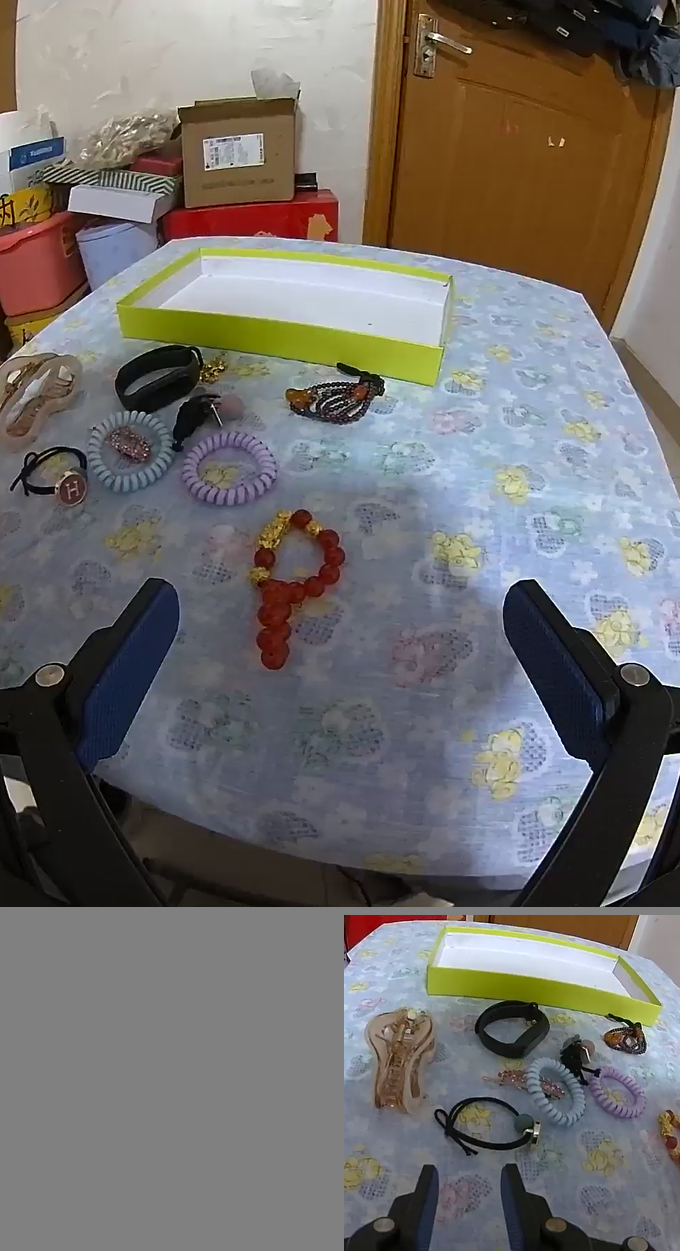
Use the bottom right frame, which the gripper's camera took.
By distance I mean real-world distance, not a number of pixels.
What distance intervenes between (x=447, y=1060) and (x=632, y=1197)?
171 millimetres

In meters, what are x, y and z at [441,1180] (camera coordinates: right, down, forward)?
(-0.040, 0.056, 0.148)

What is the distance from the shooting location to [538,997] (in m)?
0.286

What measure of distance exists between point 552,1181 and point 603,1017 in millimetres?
218

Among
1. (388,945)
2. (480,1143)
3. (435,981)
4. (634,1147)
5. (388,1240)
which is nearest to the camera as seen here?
(388,1240)

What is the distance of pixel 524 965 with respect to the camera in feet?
1.165

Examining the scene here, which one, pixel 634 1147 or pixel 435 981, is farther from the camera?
pixel 435 981

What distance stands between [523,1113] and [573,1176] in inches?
2.19

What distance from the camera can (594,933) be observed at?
3.979 feet

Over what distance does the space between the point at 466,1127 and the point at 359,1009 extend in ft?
0.566

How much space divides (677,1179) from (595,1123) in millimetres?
84

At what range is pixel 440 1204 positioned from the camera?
138mm

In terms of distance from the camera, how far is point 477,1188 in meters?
0.149

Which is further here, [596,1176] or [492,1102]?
[492,1102]

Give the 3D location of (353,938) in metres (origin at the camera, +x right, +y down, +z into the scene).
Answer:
(-0.464, -0.460, 0.656)

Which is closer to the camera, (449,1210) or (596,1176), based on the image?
(449,1210)

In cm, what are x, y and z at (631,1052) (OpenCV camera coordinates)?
(12.5, -3.3, 26.7)

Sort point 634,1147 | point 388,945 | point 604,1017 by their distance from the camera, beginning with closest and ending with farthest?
point 634,1147 → point 604,1017 → point 388,945

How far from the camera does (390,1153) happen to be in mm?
151

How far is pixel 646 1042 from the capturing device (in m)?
0.277

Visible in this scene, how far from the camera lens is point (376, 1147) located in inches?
5.97

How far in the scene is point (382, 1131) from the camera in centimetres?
16.0

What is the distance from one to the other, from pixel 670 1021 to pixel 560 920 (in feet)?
3.200
